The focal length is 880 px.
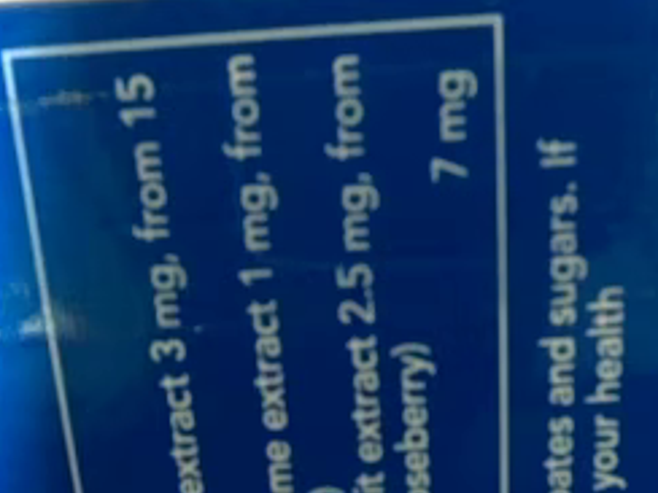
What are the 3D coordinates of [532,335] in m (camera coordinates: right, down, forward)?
(0.012, 0.005, 0.050)

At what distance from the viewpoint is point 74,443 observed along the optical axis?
0.052 m

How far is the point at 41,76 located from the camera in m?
0.047

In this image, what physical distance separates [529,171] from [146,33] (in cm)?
2.2

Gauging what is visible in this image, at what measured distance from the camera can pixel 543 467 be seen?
0.052 metres

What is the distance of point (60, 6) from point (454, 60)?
21mm

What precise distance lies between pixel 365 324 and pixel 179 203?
1.2 cm

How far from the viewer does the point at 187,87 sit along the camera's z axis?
0.048 meters

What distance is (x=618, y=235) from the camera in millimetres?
49

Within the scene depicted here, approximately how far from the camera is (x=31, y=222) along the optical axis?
49 millimetres

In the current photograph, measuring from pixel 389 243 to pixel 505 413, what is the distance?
13mm

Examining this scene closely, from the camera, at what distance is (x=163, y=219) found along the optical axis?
4.9 centimetres

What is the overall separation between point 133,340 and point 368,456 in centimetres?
1.6

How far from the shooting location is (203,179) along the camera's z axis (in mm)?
48

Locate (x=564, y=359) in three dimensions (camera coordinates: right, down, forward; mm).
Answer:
(14, 7, 51)

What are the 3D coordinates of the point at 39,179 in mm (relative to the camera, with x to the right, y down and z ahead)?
(-16, -4, 48)

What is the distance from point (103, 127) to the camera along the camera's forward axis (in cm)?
4.8
